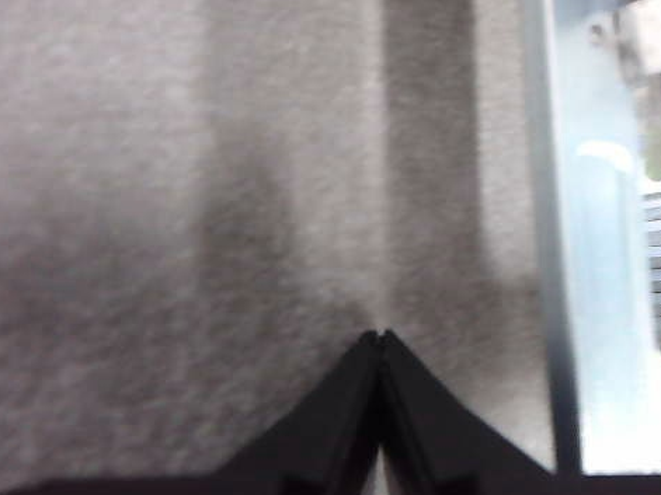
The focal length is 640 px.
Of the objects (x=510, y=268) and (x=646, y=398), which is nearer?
(x=646, y=398)

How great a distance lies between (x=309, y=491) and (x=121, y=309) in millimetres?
55

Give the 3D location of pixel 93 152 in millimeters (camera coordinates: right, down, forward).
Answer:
(-40, -16, 110)

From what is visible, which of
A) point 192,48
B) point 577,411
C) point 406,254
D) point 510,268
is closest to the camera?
point 577,411

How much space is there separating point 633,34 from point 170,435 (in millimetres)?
107

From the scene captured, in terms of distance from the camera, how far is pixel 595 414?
0.334 feet

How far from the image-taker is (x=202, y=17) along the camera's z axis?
0.12 metres

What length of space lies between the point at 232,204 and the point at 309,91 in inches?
1.21

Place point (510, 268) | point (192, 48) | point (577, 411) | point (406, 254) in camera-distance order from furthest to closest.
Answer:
point (510, 268) → point (406, 254) → point (192, 48) → point (577, 411)

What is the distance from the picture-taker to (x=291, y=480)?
2.45 inches

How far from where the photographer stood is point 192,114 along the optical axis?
4.71 inches

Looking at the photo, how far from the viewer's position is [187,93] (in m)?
0.12

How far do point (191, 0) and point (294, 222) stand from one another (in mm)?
47

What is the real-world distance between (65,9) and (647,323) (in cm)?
11.5

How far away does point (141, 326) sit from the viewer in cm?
11.2

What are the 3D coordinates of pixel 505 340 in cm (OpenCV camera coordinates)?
(4.6, 2.4, 16.6)

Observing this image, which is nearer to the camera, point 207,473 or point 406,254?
point 207,473

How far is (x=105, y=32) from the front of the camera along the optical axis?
0.368 feet

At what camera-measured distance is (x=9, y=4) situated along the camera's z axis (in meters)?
0.10

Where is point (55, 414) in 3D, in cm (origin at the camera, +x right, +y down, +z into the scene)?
(-4.3, 2.6, 10.5)

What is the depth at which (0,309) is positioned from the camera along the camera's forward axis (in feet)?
0.33

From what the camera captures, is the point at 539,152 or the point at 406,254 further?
the point at 406,254

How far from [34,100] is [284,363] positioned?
0.211 ft
